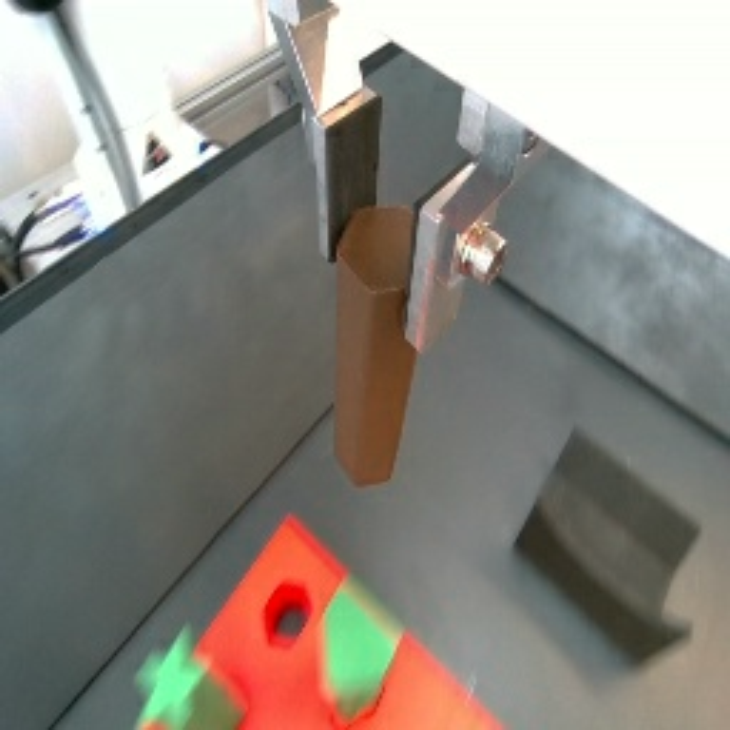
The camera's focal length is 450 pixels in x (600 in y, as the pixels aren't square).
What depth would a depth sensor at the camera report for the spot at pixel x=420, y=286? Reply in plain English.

Along the camera's viewing axis, the spot at pixel x=420, y=286 is 4.8in out.

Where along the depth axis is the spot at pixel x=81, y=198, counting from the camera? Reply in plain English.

From where the picture was taken, the spot at pixel x=81, y=198 is about 23.1in away.

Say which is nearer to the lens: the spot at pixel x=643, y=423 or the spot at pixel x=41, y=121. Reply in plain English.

Between the spot at pixel x=643, y=423 and the spot at pixel x=41, y=121, the one that comes first in depth is the spot at pixel x=643, y=423.

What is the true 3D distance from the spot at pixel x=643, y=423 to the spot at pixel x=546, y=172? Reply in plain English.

The actual distance between the spot at pixel x=643, y=423 and the spot at pixel x=546, y=172 is close to 9.9in.

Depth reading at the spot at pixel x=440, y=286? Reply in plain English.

Looking through the camera, the spot at pixel x=440, y=286 is about 4.9in away.

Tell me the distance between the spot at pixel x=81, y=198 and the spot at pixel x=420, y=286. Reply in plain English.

A straight line from the spot at pixel x=81, y=198 to the spot at pixel x=420, y=286 would be 24.4in long.

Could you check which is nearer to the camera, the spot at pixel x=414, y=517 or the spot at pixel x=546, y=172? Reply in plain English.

Depth-wise, of the spot at pixel x=414, y=517 and the spot at pixel x=546, y=172, the nearer is the spot at pixel x=414, y=517.

